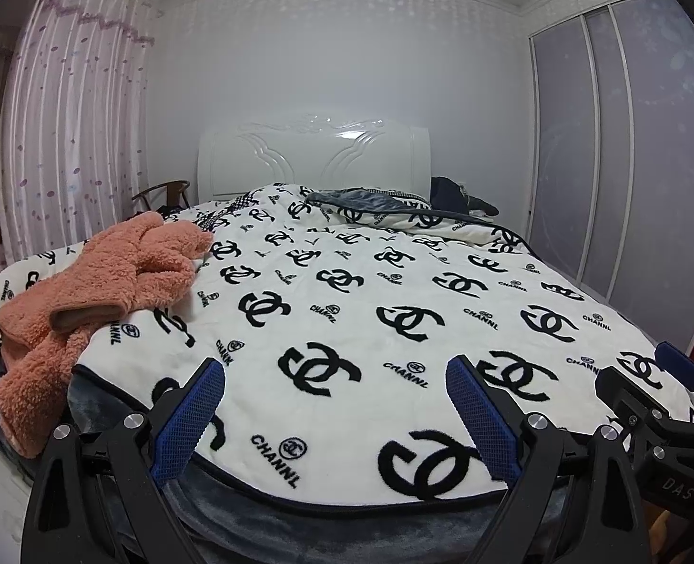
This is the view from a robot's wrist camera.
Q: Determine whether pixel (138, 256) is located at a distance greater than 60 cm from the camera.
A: No
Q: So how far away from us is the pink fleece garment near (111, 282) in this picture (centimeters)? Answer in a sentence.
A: Measured from the camera, the pink fleece garment near (111, 282) is 30.7 cm away.
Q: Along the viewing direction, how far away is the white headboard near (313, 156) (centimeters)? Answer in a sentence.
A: From where the picture was taken, the white headboard near (313, 156) is about 198.8 cm away.
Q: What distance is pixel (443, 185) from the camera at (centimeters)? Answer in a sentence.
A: Measured from the camera, pixel (443, 185) is 201.7 cm away.
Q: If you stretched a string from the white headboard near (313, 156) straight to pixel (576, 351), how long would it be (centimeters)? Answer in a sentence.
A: The distance of the white headboard near (313, 156) from pixel (576, 351) is about 201.8 cm.
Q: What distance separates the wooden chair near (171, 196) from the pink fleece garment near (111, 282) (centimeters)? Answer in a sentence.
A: The vector from the wooden chair near (171, 196) to the pink fleece garment near (111, 282) has a length of 228.0 cm.
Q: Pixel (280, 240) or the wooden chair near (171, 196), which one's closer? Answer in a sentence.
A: Comparing how far the wooden chair near (171, 196) and pixel (280, 240) are from the camera, the nearer is pixel (280, 240).
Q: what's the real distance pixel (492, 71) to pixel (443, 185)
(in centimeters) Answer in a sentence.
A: The straight-line distance between pixel (492, 71) and pixel (443, 185) is 126.3 cm.
